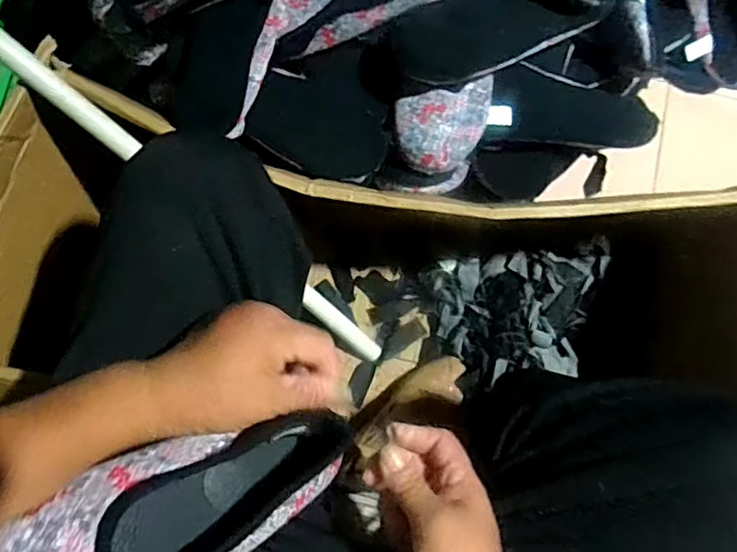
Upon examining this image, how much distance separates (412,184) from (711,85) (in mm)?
537

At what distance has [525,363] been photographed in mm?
758

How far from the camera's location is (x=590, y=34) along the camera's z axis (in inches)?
28.74

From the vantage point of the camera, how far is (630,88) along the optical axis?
0.774 meters

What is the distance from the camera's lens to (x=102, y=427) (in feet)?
1.070

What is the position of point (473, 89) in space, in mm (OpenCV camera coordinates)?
(110, -200, 639)

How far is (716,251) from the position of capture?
600 mm

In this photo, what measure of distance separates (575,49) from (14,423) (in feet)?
2.325

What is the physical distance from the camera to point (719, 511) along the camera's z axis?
45.8 cm

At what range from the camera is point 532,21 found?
0.651 m

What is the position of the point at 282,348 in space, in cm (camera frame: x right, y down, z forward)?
(-5.3, 4.3, 35.6)

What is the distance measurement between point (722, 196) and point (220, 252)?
1.553 feet

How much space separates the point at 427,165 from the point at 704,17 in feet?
1.652

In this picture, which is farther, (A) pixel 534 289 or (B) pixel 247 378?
(A) pixel 534 289

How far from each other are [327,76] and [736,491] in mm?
554

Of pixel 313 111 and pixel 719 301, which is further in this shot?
pixel 313 111

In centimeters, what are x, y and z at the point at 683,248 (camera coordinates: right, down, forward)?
(31.6, -3.0, 64.2)

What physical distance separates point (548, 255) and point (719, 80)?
395 mm

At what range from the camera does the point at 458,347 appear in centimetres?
79.3

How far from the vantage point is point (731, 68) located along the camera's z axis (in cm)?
90.3

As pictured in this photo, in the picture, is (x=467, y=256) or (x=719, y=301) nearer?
(x=719, y=301)

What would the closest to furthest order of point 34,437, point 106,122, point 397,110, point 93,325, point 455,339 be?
1. point 34,437
2. point 93,325
3. point 106,122
4. point 397,110
5. point 455,339

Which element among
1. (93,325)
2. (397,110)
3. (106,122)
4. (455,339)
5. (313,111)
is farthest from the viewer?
(455,339)
